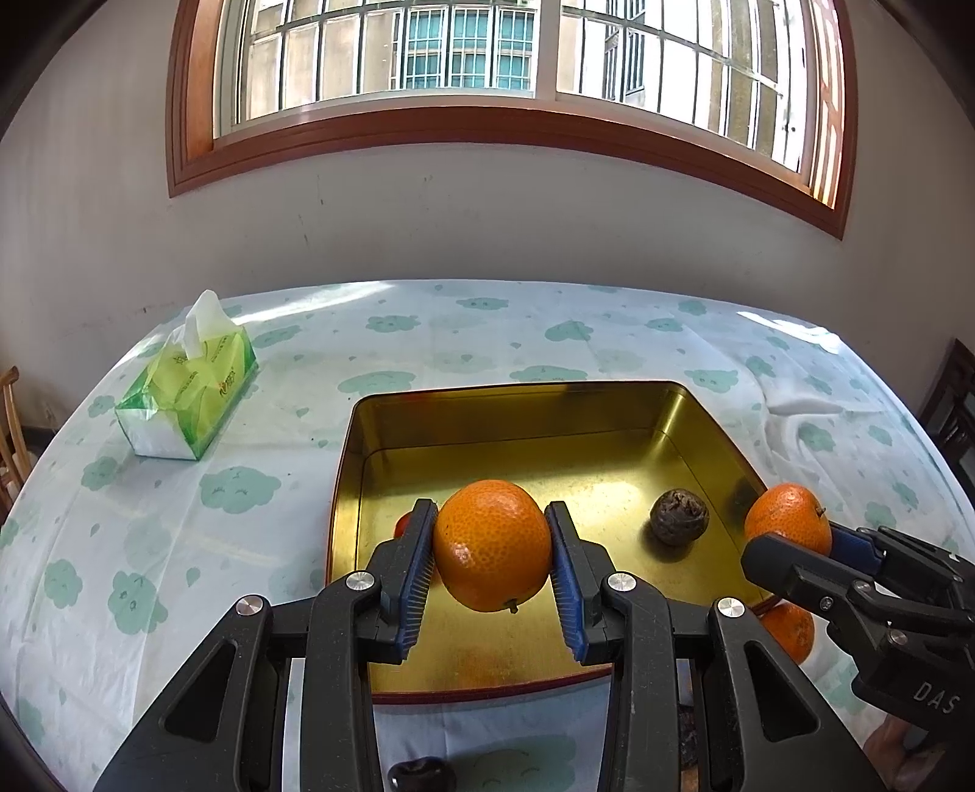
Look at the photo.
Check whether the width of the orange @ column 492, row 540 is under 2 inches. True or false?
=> true
